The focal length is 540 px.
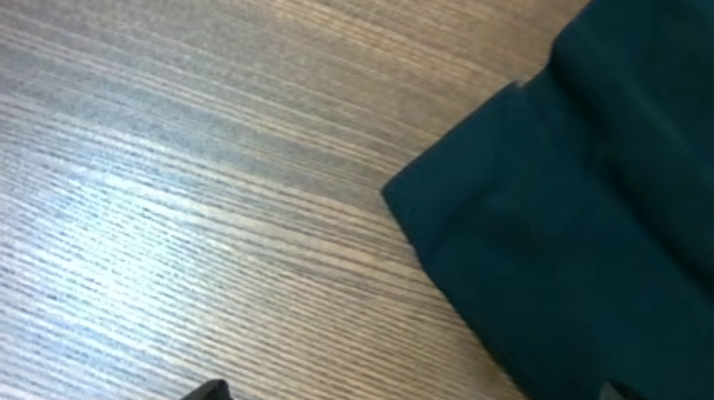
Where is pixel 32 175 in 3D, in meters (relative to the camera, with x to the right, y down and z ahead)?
(-0.102, -0.007, 0.184)

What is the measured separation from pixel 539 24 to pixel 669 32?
0.057 meters

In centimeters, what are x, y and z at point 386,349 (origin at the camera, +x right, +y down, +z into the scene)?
(1.0, 5.0, 17.8)

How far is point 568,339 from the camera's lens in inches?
7.20

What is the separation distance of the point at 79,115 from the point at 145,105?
0.021 m

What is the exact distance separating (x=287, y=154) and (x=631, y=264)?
5.22 inches

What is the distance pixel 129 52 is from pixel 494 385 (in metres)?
0.170

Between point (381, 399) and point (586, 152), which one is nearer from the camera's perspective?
point (381, 399)

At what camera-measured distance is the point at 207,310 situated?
0.581ft

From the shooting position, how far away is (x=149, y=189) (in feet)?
0.608

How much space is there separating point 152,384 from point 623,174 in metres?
0.180

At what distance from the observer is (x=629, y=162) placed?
201mm

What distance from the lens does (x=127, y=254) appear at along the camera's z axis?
0.179 metres

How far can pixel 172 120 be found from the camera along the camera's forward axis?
0.192 m

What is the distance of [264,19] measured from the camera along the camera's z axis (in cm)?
20.5

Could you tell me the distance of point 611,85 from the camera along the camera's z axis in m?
0.206

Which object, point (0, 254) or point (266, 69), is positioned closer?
point (0, 254)

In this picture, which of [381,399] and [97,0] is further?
[97,0]

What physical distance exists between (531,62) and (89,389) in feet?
0.626

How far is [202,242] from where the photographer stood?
0.598 ft

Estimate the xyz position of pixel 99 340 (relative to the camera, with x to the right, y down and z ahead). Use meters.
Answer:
(-0.077, 0.043, 0.172)
